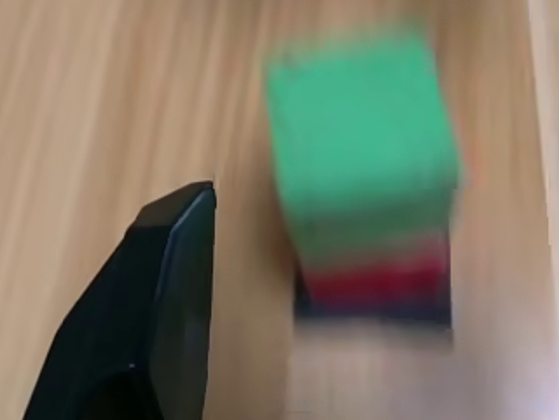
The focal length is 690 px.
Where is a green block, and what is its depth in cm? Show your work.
Position in the image: (362, 135)
Opposite edges: (342, 44), (382, 247)
Span in pixels = √((382 − 342)² + (247 − 44)²) = 207 px
True span ≈ 5.4 cm
Depth = focal length × true span / span in pixels = 690 × 5.4 / 207 = 18.0 cm
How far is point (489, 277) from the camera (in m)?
0.223
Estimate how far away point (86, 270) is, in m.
0.235
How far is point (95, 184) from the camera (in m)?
0.251
